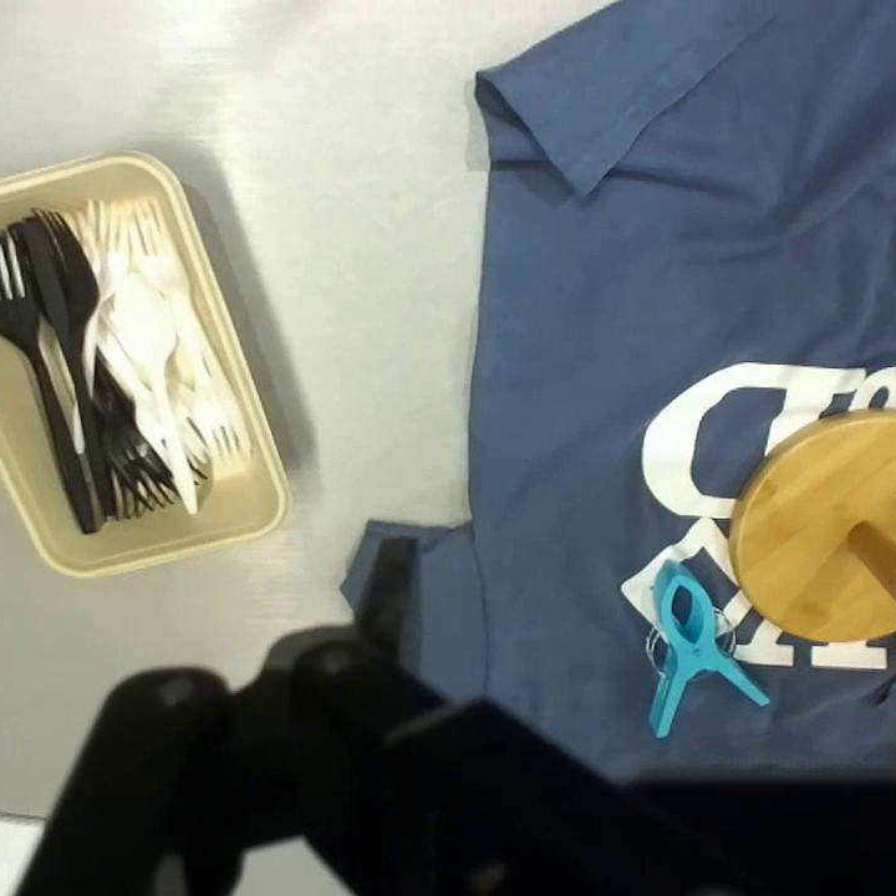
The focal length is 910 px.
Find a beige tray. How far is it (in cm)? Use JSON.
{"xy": [163, 536], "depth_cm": 55.5}
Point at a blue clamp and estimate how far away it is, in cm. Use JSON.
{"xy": [695, 655], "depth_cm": 62.2}
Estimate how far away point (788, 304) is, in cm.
54.9
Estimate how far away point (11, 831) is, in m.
0.68
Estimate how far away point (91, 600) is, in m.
0.61
